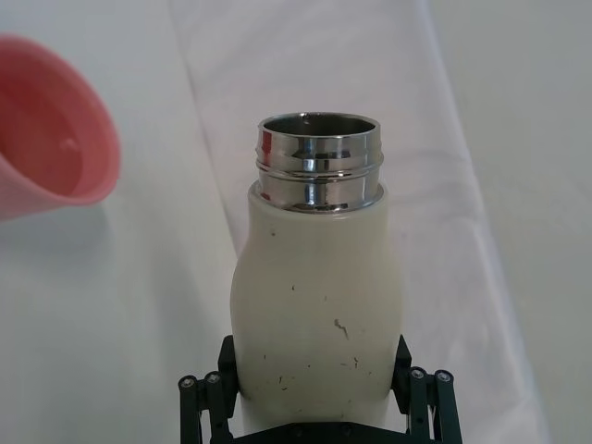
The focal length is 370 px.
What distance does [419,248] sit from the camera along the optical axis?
0.410 meters

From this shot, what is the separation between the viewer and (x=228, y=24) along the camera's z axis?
45.6 cm

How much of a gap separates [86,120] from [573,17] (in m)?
0.472

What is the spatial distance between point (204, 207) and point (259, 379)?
317 millimetres

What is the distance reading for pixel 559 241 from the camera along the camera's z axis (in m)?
0.396

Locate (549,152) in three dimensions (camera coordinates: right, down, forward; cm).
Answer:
(27.2, -8.2, 39.2)

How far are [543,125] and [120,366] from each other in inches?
18.18

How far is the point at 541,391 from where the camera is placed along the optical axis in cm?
41.3

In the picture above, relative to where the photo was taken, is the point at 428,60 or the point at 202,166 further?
the point at 202,166

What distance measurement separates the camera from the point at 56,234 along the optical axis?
229mm

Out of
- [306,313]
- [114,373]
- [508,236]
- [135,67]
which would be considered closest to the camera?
[306,313]

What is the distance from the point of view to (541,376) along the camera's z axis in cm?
41.1

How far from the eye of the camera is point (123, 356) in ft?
0.829

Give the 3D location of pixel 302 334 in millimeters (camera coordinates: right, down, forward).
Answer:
(1, 36, 122)

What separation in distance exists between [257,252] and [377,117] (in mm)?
337

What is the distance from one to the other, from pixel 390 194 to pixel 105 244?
0.292 meters

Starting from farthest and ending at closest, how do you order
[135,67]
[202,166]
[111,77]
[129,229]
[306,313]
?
[202,166], [135,67], [111,77], [129,229], [306,313]

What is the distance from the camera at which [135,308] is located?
0.276 m

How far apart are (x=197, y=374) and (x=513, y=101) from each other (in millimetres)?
430

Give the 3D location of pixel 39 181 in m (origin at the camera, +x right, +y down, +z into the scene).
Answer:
(-0.131, -0.023, 0.182)

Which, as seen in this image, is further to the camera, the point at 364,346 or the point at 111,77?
the point at 111,77

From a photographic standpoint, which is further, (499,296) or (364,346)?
(499,296)

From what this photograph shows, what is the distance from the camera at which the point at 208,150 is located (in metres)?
0.475
